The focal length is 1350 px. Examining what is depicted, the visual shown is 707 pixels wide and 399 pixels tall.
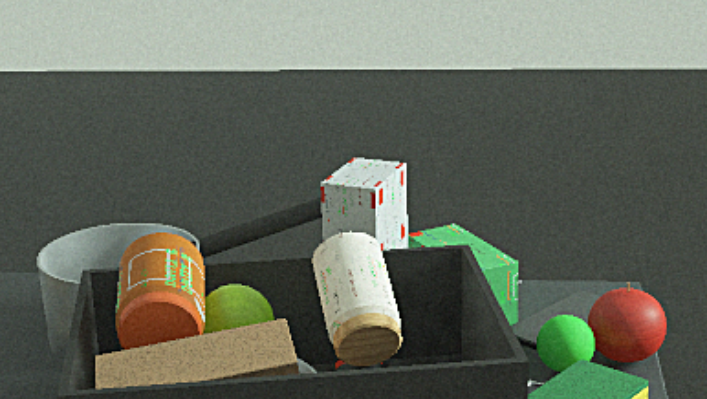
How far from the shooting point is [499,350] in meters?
1.177

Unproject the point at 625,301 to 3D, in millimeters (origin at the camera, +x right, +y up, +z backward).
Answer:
(266, -100, -1324)

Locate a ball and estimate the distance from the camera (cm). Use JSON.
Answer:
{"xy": [565, 343], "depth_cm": 130.2}

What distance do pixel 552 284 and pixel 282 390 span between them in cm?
53.9

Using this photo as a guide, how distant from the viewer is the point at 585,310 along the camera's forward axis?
1.450 meters

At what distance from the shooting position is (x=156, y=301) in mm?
1157

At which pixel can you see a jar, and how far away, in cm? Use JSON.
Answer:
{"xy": [160, 291], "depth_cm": 116.7}

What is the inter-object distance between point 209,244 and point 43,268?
0.177 metres

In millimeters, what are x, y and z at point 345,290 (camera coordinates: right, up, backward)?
(-7, -80, -1191)

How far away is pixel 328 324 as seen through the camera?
3.911 feet

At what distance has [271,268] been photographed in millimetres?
1316

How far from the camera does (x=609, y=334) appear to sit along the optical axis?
132.0cm

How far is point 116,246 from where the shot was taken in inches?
58.88

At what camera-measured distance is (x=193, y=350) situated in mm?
1140
